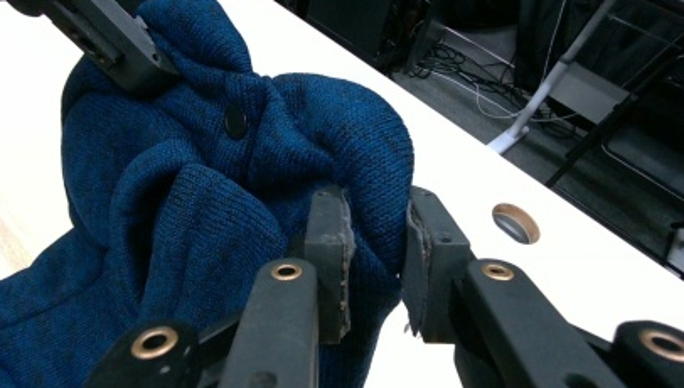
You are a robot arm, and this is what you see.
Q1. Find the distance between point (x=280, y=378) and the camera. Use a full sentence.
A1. The camera sees point (x=280, y=378) at a depth of 4.7 cm.

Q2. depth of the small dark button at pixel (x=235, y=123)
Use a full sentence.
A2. The range from the camera to the small dark button at pixel (x=235, y=123) is 12.2 cm.

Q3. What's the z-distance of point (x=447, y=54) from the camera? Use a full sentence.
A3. The estimated depth of point (x=447, y=54) from the camera is 202.2 cm.

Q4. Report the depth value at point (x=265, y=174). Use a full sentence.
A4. The depth of point (x=265, y=174) is 9.6 cm.

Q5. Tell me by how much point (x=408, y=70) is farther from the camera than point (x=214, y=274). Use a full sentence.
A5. From the viewpoint, point (x=408, y=70) is farther than point (x=214, y=274) by approximately 172.5 cm.

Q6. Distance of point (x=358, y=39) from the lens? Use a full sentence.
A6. Point (x=358, y=39) lies at roughly 165.5 cm from the camera.

